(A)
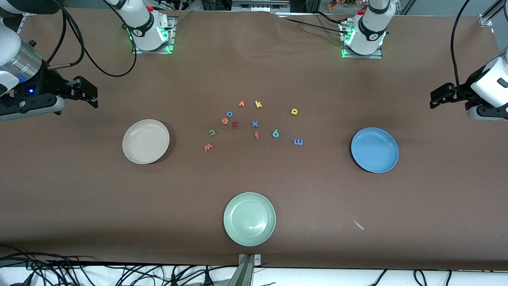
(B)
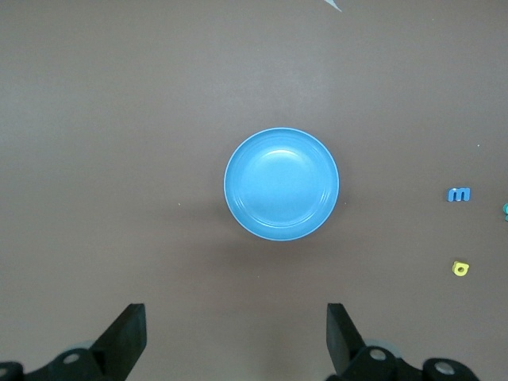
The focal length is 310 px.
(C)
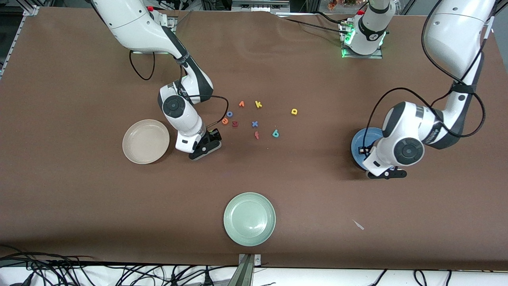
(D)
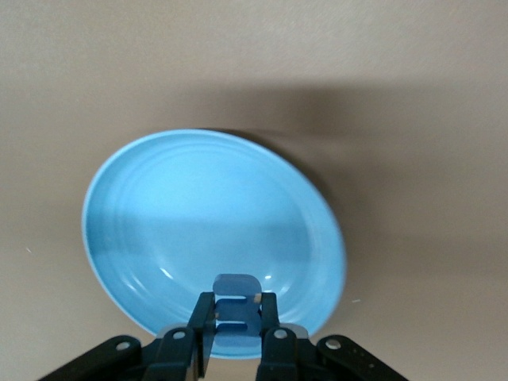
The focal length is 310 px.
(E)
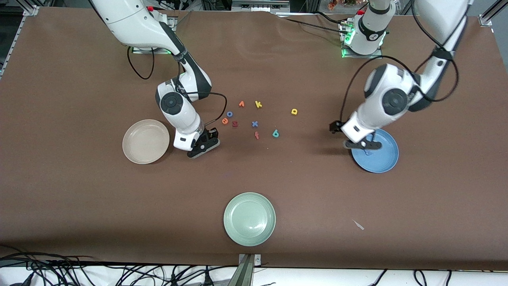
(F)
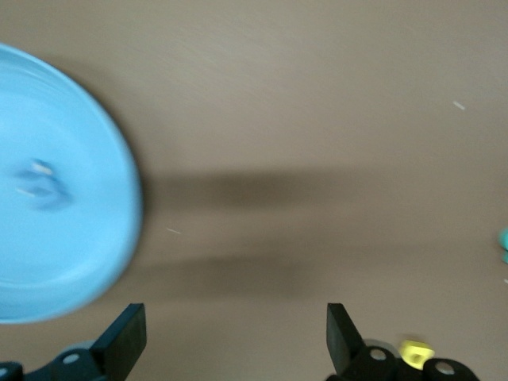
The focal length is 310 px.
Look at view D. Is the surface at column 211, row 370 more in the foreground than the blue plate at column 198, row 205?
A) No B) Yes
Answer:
A
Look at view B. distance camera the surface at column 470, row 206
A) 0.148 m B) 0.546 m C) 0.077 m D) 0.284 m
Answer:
B
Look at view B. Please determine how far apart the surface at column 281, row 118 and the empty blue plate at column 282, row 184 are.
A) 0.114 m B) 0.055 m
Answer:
A
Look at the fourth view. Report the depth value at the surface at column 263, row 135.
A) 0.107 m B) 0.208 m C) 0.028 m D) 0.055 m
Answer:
B
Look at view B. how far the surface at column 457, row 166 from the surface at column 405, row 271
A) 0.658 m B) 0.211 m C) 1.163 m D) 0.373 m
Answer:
B
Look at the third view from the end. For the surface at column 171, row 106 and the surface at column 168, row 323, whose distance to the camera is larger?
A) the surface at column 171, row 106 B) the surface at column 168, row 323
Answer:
B
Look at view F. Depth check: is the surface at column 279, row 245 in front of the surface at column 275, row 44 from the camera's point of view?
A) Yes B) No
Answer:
B
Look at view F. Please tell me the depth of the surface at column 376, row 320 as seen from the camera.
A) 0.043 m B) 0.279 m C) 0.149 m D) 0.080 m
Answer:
B
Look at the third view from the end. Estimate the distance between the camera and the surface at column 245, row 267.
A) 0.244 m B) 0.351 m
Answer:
A
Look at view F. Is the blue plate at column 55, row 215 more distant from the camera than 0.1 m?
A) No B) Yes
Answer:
B
